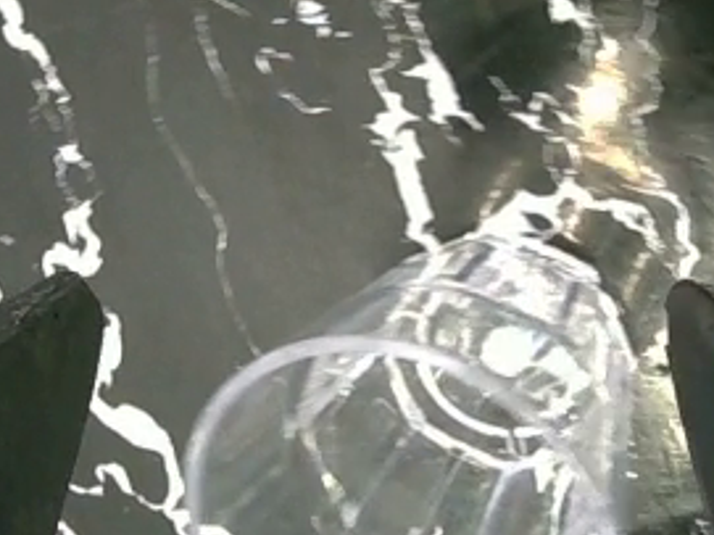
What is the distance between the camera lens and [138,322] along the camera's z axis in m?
0.310

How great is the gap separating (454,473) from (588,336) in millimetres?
56

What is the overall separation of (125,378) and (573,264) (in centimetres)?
14.4

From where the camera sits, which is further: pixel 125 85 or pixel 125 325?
pixel 125 325

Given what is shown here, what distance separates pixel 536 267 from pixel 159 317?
0.380ft

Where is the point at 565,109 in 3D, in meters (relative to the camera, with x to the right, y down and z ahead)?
(0.050, -0.038, 0.241)

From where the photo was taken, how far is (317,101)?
26.4cm

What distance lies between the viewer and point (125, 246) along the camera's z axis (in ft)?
0.992

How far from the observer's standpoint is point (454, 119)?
0.252 metres

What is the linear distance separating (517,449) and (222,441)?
0.321 ft

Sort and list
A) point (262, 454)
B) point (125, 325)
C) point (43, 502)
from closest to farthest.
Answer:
point (43, 502)
point (262, 454)
point (125, 325)

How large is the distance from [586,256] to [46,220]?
16.0 cm

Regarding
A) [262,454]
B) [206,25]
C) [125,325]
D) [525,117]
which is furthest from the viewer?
[125,325]

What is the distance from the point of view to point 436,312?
207 mm

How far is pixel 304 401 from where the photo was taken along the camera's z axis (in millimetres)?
238

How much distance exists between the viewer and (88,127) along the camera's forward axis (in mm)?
293

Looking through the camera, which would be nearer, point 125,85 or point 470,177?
point 470,177

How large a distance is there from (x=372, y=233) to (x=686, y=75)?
90 millimetres

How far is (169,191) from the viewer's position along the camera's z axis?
0.290 m

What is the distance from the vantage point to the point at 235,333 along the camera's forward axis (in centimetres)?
29.8

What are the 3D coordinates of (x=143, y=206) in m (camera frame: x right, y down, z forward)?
(-0.061, -0.018, 0.295)

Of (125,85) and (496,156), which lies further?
(125,85)

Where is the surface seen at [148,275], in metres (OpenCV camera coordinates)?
(-0.060, 0.002, 0.303)
